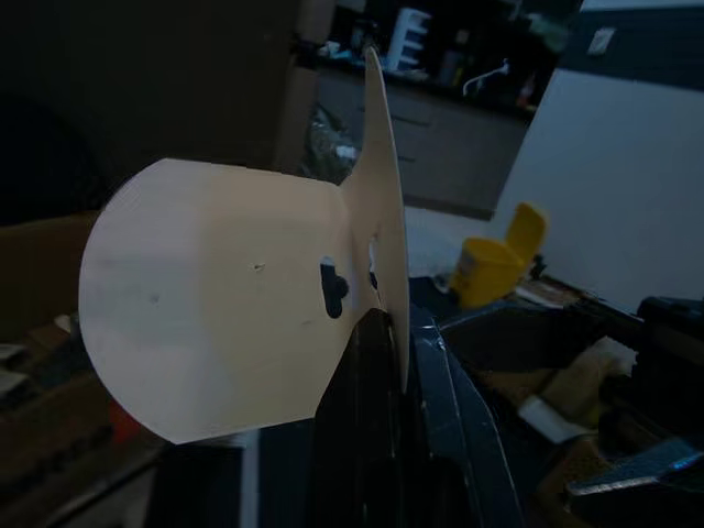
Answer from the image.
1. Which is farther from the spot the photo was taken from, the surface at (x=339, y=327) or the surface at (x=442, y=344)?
surface at (x=339, y=327)
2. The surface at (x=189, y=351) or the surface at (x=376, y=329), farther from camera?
surface at (x=189, y=351)
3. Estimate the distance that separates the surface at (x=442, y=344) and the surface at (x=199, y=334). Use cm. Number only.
7.0
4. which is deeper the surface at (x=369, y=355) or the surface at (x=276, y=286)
surface at (x=276, y=286)
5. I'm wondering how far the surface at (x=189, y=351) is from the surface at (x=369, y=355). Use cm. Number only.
6.0
